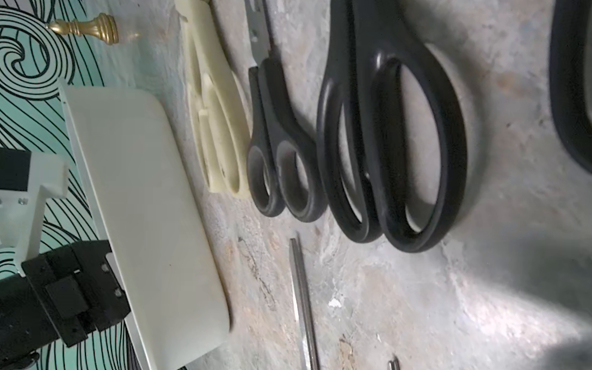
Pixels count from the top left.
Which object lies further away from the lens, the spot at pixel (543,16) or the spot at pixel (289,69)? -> Between the spot at pixel (543,16) and the spot at pixel (289,69), the greater distance from the camera belongs to the spot at pixel (289,69).
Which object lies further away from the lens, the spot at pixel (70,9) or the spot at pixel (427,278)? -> Between the spot at pixel (70,9) and the spot at pixel (427,278), the greater distance from the camera belongs to the spot at pixel (70,9).
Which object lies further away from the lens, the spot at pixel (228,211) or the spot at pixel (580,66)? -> Between the spot at pixel (228,211) and the spot at pixel (580,66), the greater distance from the camera belongs to the spot at pixel (228,211).
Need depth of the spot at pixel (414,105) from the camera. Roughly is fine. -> The estimated depth of the spot at pixel (414,105) from the camera is 10cm.
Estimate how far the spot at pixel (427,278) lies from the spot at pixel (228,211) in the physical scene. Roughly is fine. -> The Euclidean distance from the spot at pixel (228,211) to the spot at pixel (427,278) measures 18cm.
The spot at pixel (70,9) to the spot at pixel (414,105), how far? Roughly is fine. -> The distance separating the spot at pixel (70,9) and the spot at pixel (414,105) is roughly 70cm.
